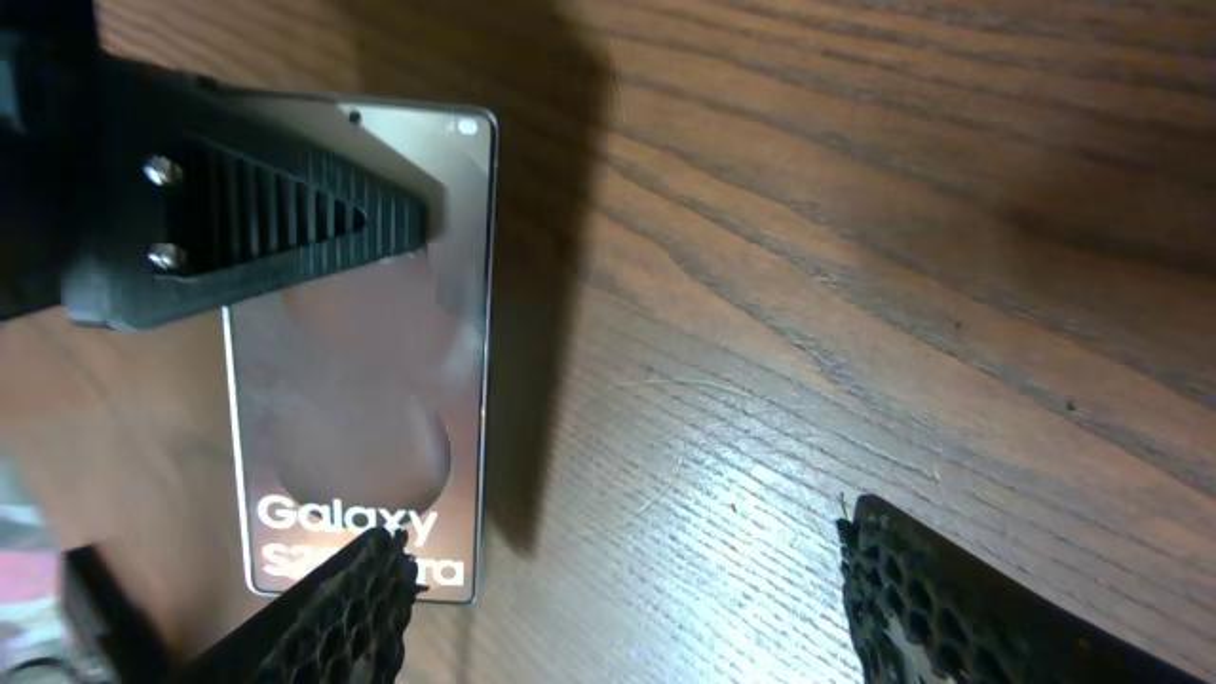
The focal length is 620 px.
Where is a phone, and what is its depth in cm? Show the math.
Pixel: (356, 348)
Opposite edges: (225, 342), (487, 353)
Size in pixels = sqrt((487 - 225)^2 + (353 - 342)^2) = 262 px
Actual size ≈ 7.9 cm
Distance = focal length * actual size / size in pixels = 620 * 7.9 / 262 = 18.7 cm
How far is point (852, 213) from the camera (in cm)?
15.1
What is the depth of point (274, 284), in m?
0.16
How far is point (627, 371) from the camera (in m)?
0.19
